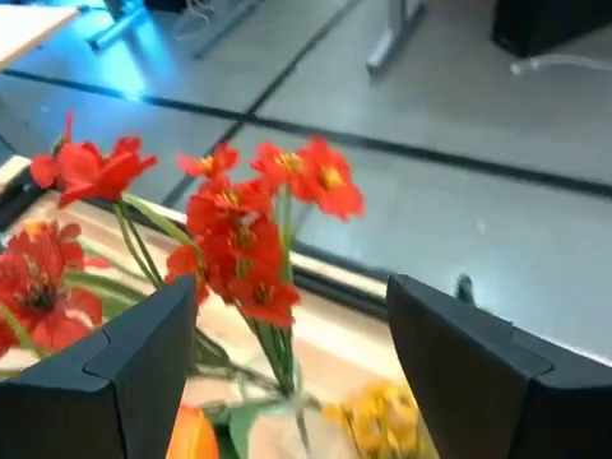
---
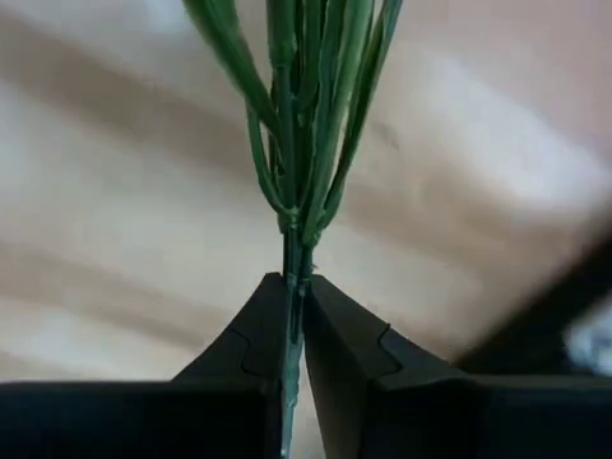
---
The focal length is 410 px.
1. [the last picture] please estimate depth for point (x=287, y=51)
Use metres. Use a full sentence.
Relative to the camera, point (x=287, y=51) sits at a depth of 0.09 m.
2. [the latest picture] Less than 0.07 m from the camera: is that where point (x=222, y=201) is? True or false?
false
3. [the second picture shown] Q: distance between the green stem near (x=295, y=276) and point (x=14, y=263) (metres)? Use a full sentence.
The vector from the green stem near (x=295, y=276) to point (x=14, y=263) has a length of 0.10 m.
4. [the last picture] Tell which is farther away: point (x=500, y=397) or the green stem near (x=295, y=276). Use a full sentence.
Of point (x=500, y=397) and the green stem near (x=295, y=276), the one with the larger depth is the green stem near (x=295, y=276).
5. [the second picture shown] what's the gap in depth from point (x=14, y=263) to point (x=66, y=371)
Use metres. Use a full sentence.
Seen from the camera, point (x=66, y=371) lies further off than point (x=14, y=263) by about 0.03 m.
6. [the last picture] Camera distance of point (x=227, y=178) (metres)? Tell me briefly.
Looking through the camera, point (x=227, y=178) is about 0.13 m away.
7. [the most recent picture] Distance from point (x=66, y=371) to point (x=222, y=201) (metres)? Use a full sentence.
Point (x=66, y=371) lies at a distance from point (x=222, y=201) of about 0.11 m.
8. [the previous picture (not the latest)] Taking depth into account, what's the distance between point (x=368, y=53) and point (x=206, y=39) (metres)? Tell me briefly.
Straight-line distance, point (x=368, y=53) to point (x=206, y=39): 1.16 m.
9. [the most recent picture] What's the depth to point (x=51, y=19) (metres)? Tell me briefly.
The distance between the lens and point (x=51, y=19) is 0.09 m.
